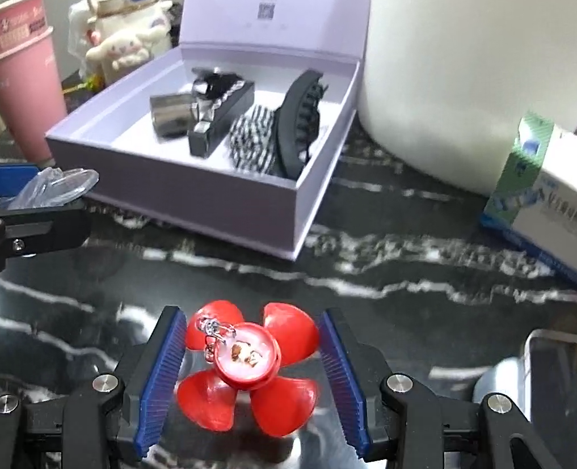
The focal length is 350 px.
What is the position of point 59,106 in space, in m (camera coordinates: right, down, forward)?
(-0.222, -0.126, 0.271)

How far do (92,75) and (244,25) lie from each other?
9.46 inches

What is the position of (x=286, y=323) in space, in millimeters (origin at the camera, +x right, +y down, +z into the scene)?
(0, 31, 118)

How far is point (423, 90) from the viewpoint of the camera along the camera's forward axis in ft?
0.846

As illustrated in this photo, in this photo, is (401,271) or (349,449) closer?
(349,449)

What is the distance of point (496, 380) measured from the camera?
142mm

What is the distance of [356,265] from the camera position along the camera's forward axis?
225mm

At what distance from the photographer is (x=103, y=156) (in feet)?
0.727

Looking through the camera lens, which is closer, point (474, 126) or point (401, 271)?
point (401, 271)

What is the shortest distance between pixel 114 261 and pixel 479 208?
28.9 cm

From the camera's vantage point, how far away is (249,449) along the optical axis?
146 millimetres

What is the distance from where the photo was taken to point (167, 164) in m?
0.206

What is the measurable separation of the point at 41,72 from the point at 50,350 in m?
0.240

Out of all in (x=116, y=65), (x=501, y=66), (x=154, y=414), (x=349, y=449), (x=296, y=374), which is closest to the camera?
(x=154, y=414)

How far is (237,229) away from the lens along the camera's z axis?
227 mm

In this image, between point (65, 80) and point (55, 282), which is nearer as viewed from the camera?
point (55, 282)

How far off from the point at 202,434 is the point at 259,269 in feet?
0.353

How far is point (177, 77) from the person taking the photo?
0.383 m

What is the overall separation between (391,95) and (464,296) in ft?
0.604

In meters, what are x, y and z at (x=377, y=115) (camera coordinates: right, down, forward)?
(0.086, -0.111, 0.310)

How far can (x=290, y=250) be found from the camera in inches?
8.83

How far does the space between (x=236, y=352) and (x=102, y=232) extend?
193 mm

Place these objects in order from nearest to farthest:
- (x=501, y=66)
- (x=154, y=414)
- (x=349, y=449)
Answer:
(x=154, y=414) < (x=349, y=449) < (x=501, y=66)
